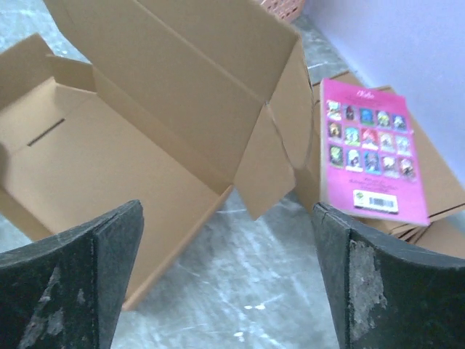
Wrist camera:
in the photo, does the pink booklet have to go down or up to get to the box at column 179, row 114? Up
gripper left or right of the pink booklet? Left
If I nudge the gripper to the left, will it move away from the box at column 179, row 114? No
